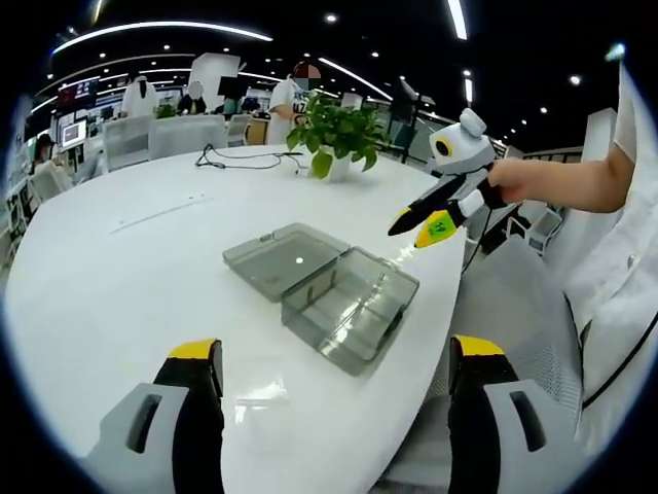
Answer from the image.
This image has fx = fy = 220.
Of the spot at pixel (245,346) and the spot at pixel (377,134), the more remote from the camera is the spot at pixel (377,134).
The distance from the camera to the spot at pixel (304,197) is 576 millimeters.
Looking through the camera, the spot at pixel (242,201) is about 484 millimeters away.
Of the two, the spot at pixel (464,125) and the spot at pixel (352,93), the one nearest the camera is the spot at pixel (464,125).
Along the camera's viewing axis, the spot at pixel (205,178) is 568 millimeters out.
